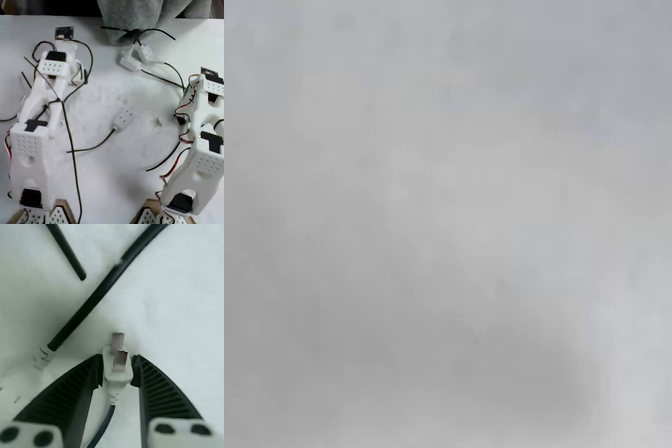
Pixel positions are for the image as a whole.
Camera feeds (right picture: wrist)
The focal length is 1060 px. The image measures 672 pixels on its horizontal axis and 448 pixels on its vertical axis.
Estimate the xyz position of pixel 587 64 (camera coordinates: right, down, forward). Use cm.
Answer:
(1.6, -1.9, 12.6)

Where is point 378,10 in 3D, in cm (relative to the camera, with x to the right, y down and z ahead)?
(-0.8, -2.4, 12.5)

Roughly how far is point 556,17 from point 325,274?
0.135 ft

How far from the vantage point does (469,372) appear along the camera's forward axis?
133mm

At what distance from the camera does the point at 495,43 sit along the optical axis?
0.126 metres

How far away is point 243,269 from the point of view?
130 millimetres

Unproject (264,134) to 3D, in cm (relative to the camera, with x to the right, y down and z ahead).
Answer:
(-2.2, -1.1, 12.8)

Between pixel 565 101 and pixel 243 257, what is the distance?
1.70 inches

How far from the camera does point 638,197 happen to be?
0.424ft

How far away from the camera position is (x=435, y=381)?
0.436 feet

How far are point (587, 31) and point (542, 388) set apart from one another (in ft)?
0.144

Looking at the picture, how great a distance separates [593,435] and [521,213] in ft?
0.100

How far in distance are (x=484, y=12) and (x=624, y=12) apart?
0.63 inches

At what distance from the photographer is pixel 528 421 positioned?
134mm

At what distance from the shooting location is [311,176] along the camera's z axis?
129 mm

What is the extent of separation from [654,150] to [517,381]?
3.3 centimetres

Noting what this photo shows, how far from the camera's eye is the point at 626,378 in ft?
0.438

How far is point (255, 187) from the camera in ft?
0.422
